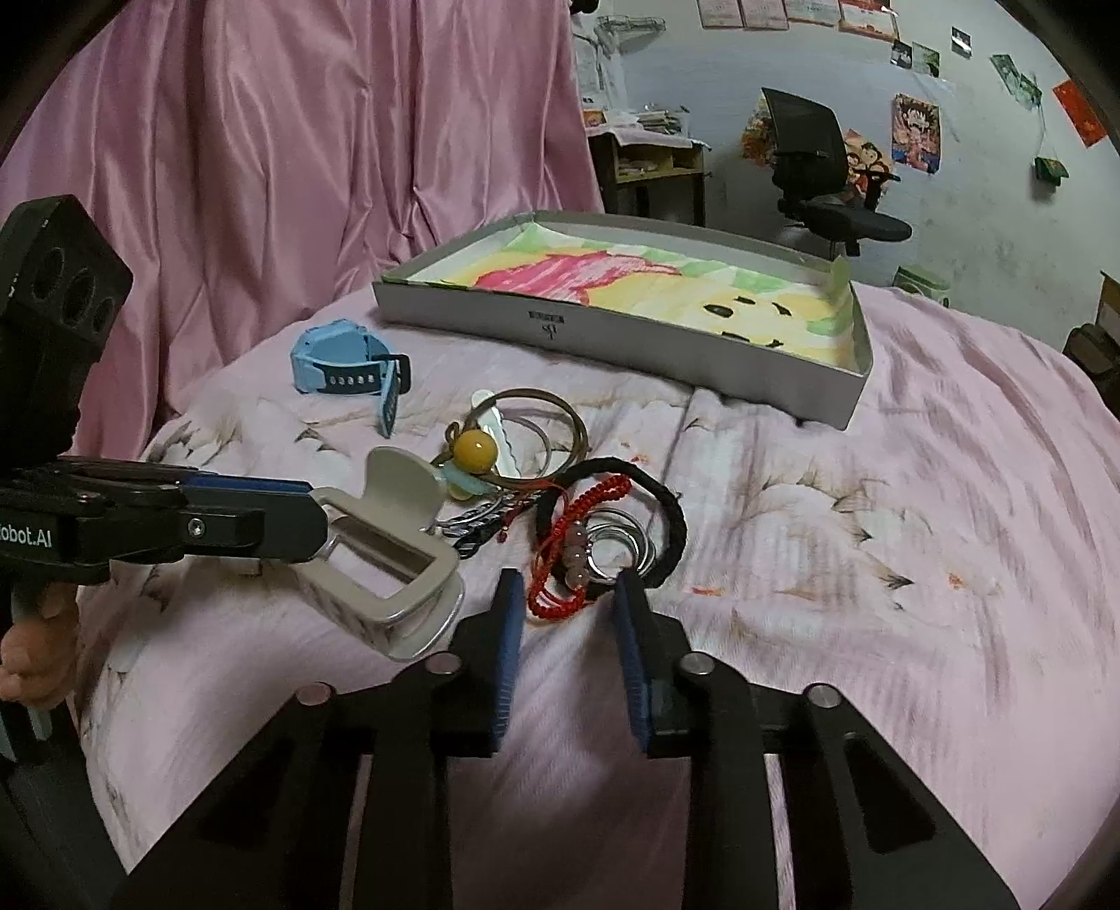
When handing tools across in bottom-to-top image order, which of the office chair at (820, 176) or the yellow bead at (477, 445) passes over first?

the yellow bead

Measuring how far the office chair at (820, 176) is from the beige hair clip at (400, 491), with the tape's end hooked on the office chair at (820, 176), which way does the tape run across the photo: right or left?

left

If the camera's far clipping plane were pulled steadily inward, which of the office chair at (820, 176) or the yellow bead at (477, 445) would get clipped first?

the office chair

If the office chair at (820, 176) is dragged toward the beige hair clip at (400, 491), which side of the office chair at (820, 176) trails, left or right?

right

